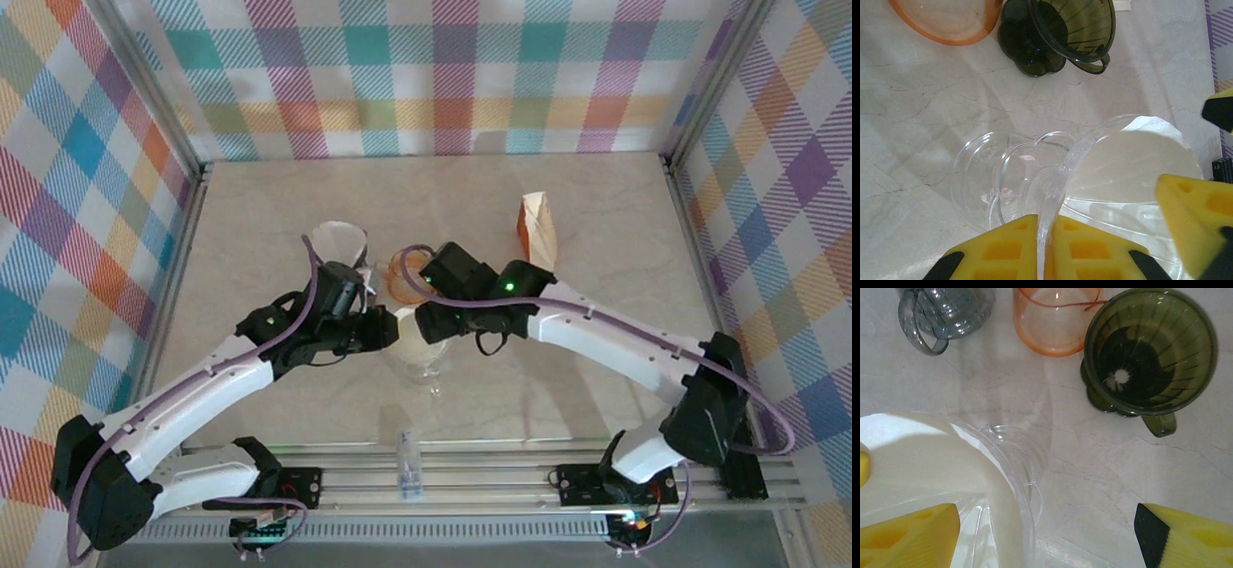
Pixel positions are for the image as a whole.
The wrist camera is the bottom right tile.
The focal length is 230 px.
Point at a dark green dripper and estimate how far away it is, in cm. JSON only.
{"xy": [1148, 353], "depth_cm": 23.4}
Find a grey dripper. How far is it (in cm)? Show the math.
Pixel: (948, 312)
Edges: (899, 321), (984, 321)
Span in the image = 984 - 899 = 85 px
Actual span ~ 8.9 cm
Depth = focal length * actual span / span in the image = 230 * 8.9 / 85 = 24.1 cm
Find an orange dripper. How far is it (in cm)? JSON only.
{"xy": [1055, 323], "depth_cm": 27.4}
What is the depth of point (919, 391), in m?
0.282
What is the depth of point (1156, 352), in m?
0.227
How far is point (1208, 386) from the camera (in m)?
0.258
